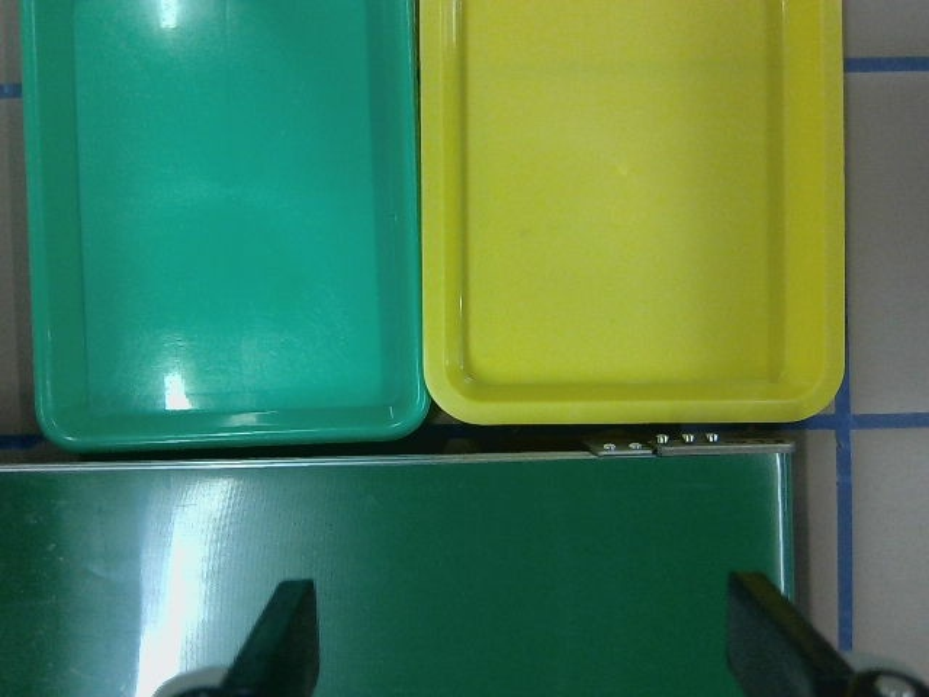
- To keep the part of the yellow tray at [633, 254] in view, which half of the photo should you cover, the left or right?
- left
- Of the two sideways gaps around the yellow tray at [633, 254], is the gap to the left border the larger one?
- yes
